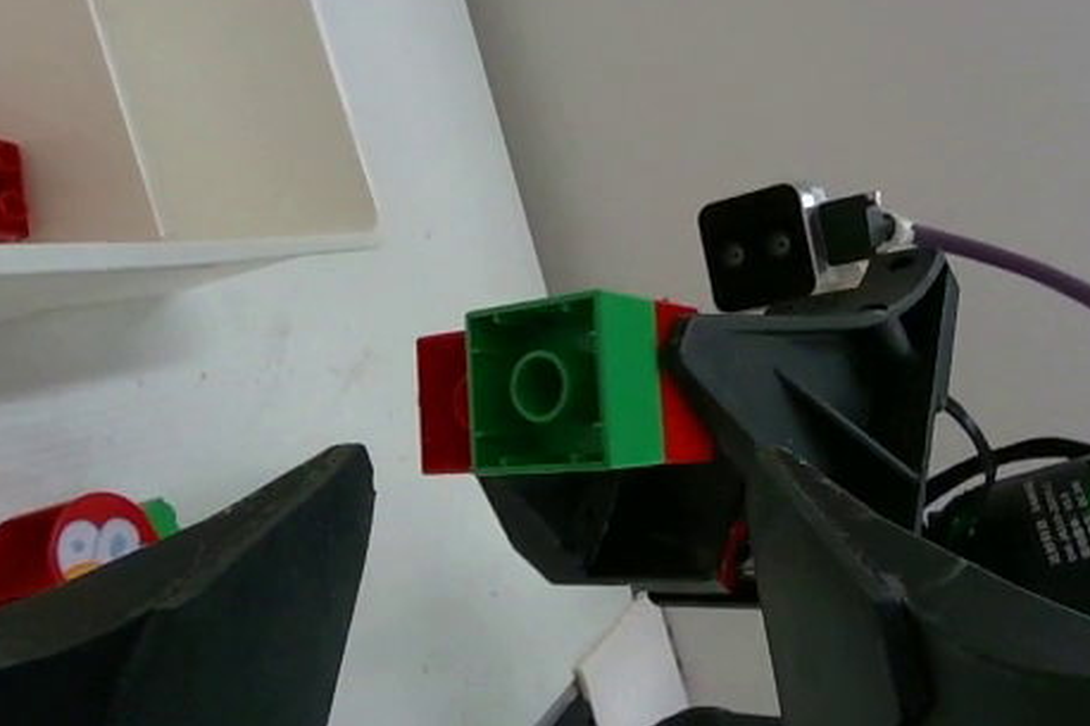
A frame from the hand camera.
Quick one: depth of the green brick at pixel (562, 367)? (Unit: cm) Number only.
16.7
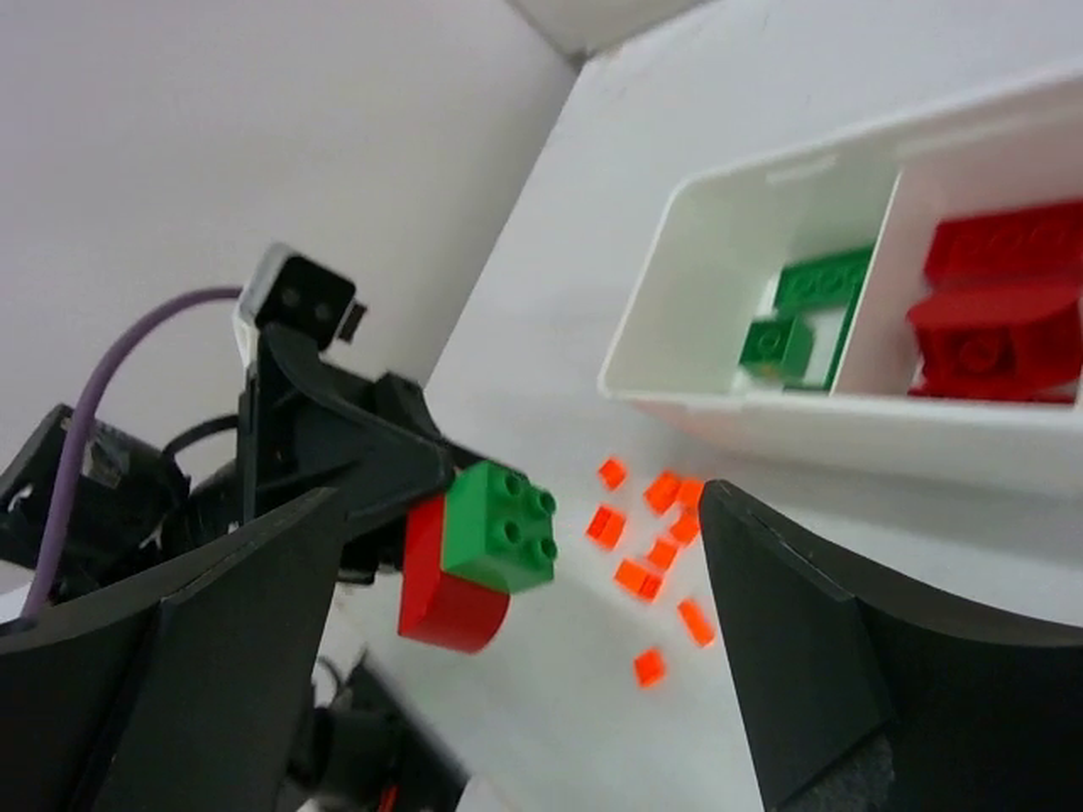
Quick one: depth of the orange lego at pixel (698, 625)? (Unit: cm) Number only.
35.4
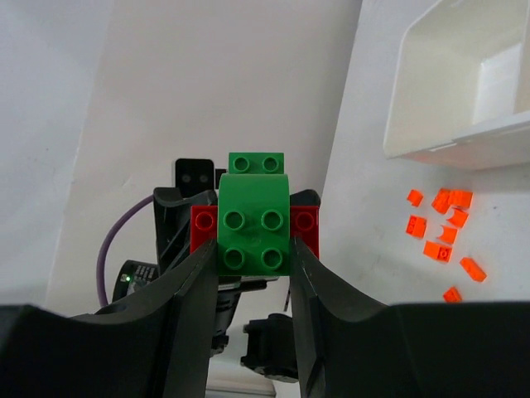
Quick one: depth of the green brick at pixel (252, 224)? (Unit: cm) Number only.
13.9
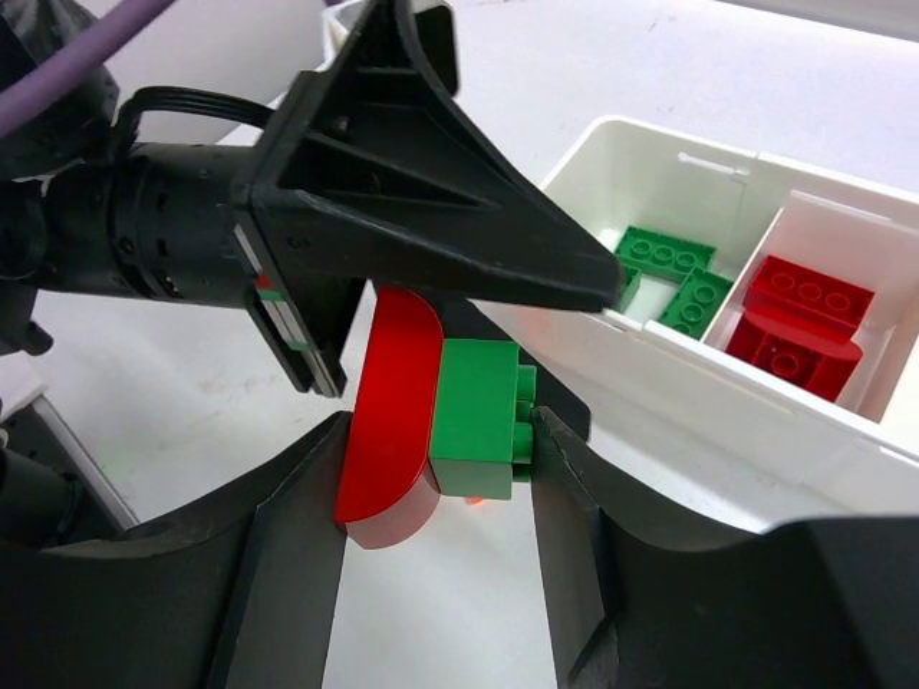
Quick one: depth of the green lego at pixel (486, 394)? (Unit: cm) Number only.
13.3
